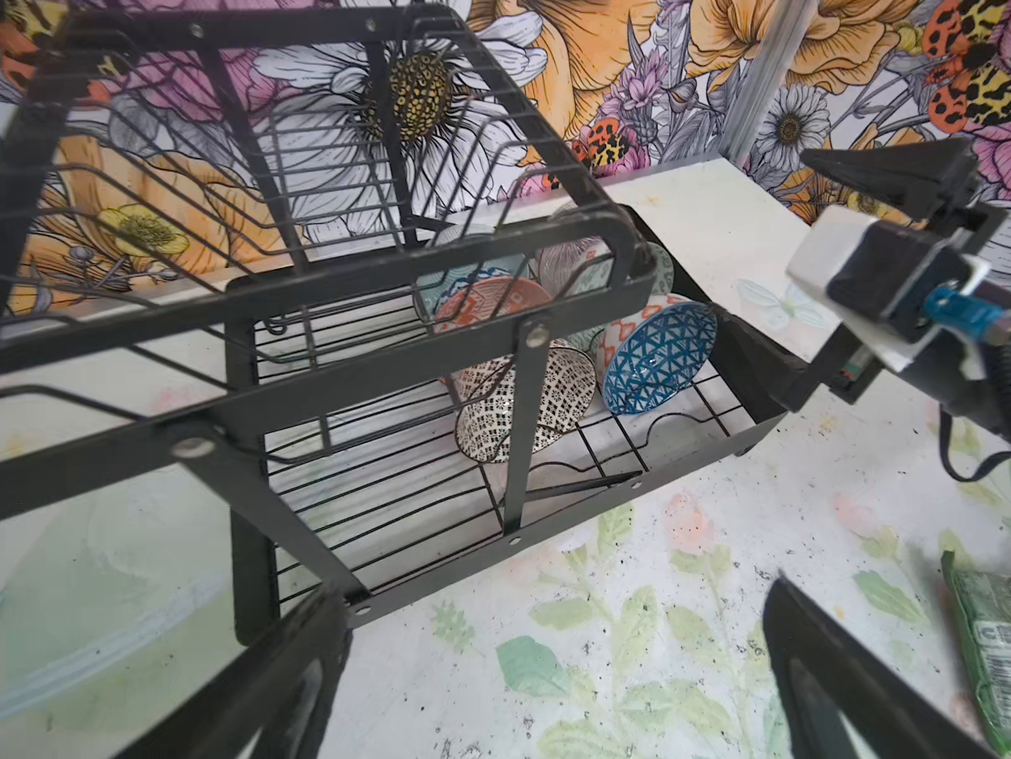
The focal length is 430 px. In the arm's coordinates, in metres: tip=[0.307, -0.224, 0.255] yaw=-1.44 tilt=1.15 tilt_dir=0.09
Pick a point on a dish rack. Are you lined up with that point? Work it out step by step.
Dish rack: at (316, 404)
Where the gripper would land, going straight down: (514, 694)
Gap right in the picture ~ -0.066 m
Gap up in the picture ~ 0.049 m
Picture right, in the arm's axes = (cos(yaw), sin(yaw)) = (cos(-1.44), sin(-1.44)) = (0.130, -0.991)
Picture up, in the arm's axes = (-sin(yaw), cos(yaw)) = (0.991, 0.130)
Move = gap right * picture right + gap up * picture up = -0.066 * (0.130, -0.991) + 0.049 * (0.991, 0.130) = (0.040, 0.072) m
New position = tip + move = (0.307, -0.224) + (0.040, 0.072) = (0.347, -0.152) m
Length of the move = sqrt(0.040**2 + 0.072**2) = 0.082 m
Lined up (within 0.02 m)? 0.082 >= 0.02, so no
